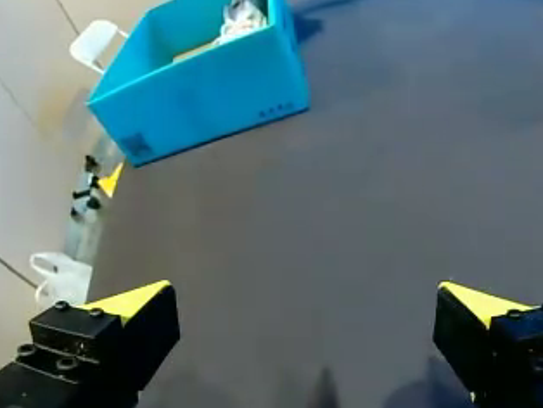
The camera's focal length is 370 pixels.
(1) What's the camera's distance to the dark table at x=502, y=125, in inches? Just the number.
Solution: 14.1
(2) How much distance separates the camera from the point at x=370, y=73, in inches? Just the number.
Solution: 19.7
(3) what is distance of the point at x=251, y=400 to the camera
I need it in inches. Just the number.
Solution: 11.6
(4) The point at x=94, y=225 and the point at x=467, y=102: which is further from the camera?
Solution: point at x=94, y=225
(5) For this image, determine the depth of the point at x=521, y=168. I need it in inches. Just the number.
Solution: 12.5
